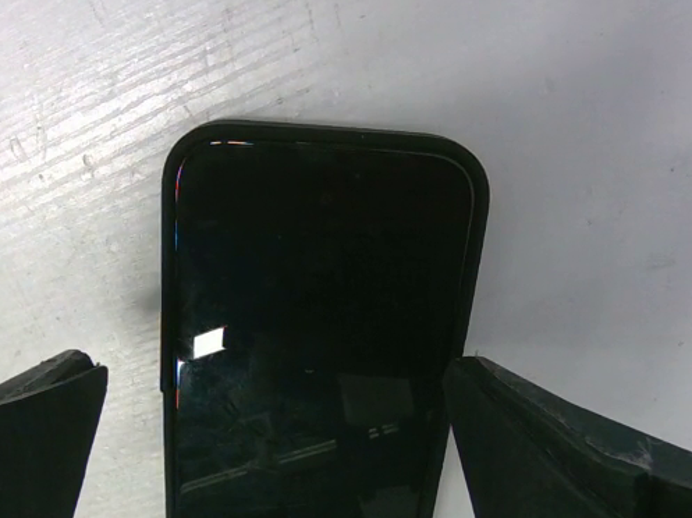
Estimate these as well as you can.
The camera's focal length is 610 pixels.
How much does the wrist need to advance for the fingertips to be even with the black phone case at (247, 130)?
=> 1.3 in.
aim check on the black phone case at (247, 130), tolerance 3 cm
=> Nope.
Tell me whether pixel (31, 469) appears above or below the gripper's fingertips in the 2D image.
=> Below.
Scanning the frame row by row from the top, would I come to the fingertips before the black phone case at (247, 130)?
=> Nope.
